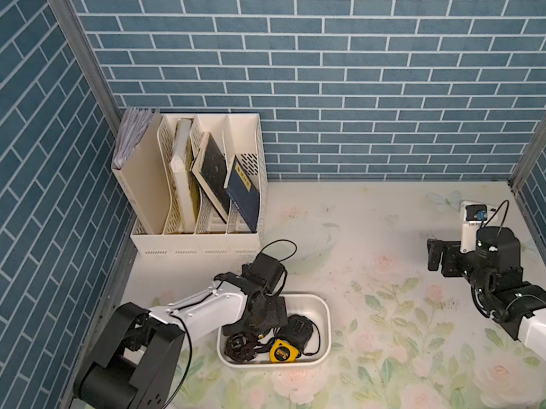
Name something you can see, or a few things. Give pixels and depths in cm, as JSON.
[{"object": "dark blue book", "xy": [243, 191], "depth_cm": 108.1}, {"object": "stack of papers", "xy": [135, 122], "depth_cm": 94.4}, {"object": "black cover book", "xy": [209, 170], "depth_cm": 100.9}]
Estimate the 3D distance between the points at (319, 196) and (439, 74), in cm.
47.8
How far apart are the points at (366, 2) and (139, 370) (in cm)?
82.8
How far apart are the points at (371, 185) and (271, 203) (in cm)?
32.4
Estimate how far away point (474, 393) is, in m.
0.840
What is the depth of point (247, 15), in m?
0.877
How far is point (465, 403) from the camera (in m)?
0.825
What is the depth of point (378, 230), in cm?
112.7
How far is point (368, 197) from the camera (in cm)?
121.1
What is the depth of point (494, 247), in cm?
62.1
